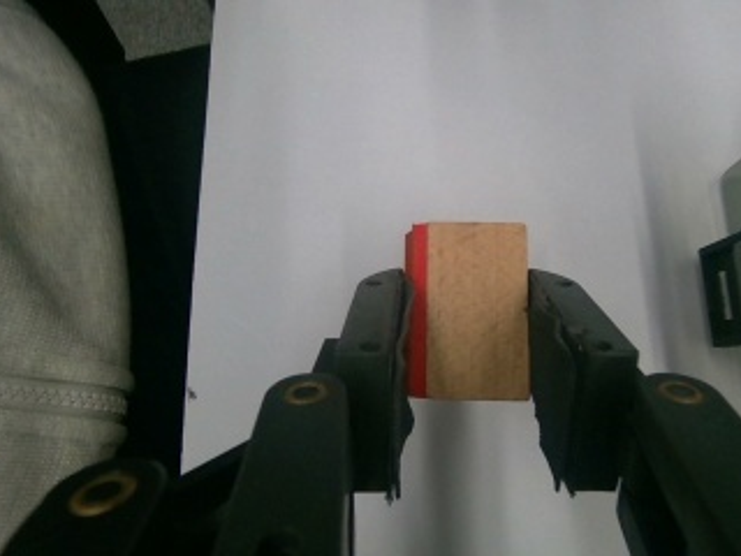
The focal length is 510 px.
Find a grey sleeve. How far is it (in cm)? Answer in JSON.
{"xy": [26, 232], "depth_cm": 18.5}
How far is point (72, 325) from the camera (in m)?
0.18
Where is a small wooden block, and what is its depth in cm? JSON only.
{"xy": [471, 306], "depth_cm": 8.4}
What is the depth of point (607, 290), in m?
0.14
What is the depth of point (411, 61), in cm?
15.6
